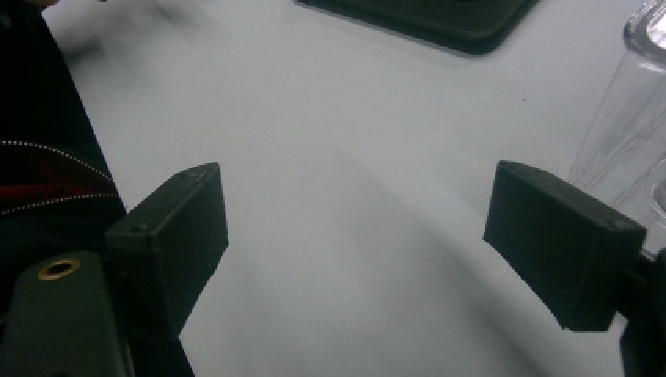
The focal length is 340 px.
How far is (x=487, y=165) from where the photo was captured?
0.143 m

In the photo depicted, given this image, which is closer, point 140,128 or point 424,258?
point 424,258

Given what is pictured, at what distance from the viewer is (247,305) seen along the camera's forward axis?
0.488 ft

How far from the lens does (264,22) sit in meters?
0.256

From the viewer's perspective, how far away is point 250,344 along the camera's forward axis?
0.458 feet

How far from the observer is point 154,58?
28.3 centimetres

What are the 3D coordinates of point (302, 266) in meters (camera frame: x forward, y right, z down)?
(0.149, -0.013, 0.034)

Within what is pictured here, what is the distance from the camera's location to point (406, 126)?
0.167 metres

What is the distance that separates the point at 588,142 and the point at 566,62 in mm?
46

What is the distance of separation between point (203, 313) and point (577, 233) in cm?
14.5

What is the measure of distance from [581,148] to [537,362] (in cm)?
8.3

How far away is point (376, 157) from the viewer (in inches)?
6.45

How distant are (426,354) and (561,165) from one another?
0.292 ft

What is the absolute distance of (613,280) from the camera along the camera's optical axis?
69 millimetres

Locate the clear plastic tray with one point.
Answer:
(629, 134)

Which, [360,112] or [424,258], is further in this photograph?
[360,112]

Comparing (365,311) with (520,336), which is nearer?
(520,336)

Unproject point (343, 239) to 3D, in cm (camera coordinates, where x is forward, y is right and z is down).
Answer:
(14.9, 0.5, 2.2)
